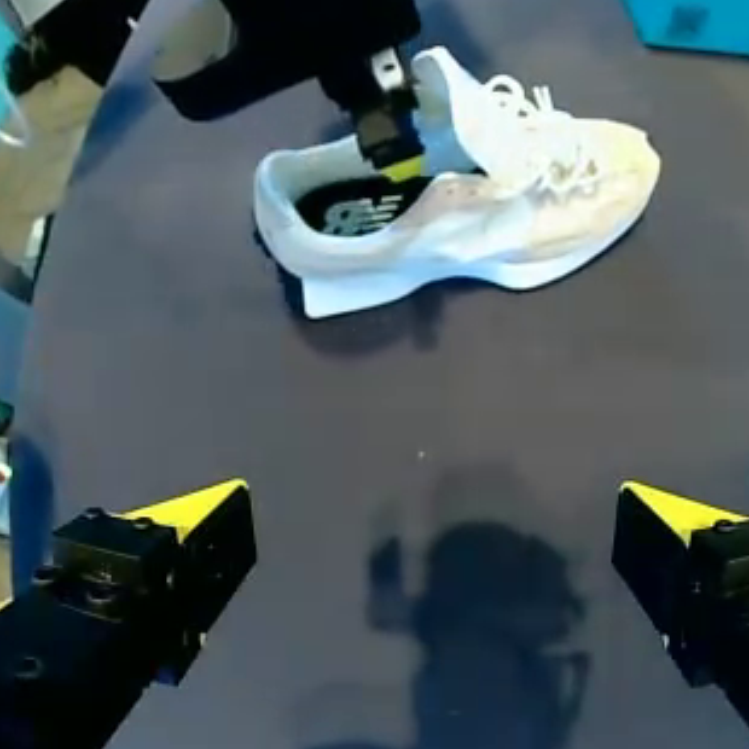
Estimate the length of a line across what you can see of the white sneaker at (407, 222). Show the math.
Real size ~ 21.9 cm
Opposite edges: (304, 291), (570, 114)
Size in the image = sqrt((570 - 304)**2 + (291 - 114)**2) = 320 px
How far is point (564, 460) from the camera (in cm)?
32.0
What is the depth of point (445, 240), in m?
0.307
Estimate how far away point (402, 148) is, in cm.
19.3
